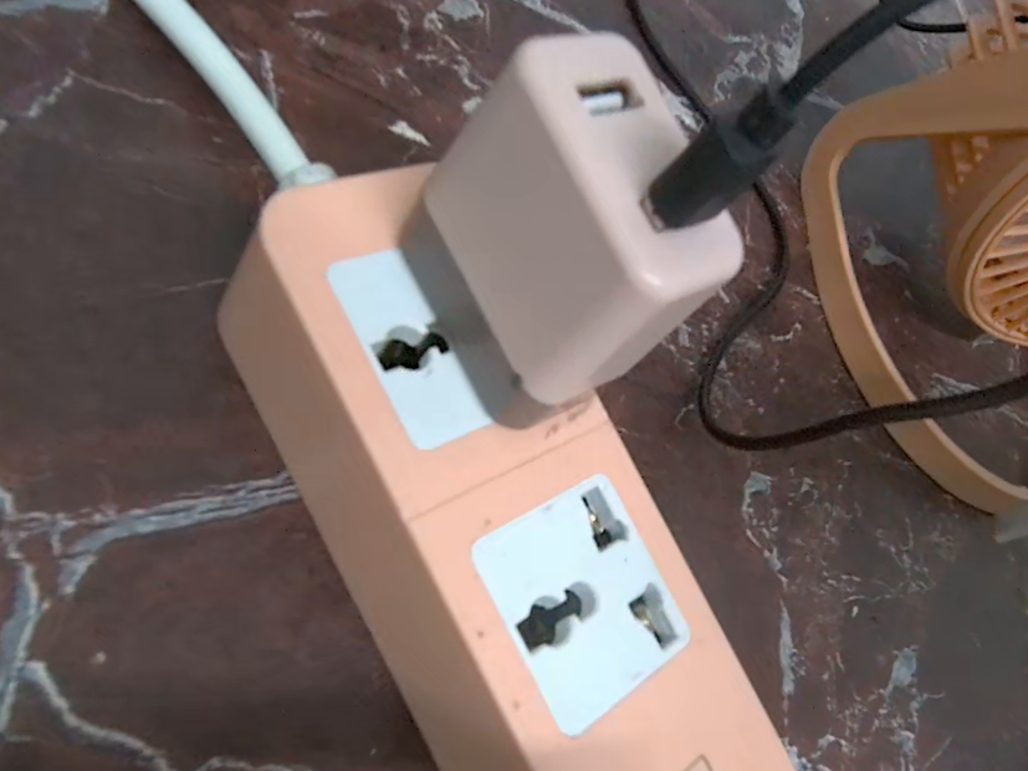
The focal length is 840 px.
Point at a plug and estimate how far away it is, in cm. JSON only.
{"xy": [583, 282], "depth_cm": 11.9}
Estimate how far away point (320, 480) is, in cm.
14.7
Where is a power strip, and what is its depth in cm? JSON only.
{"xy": [599, 734], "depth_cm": 13.7}
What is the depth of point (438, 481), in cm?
13.7
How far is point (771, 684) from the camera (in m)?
0.203
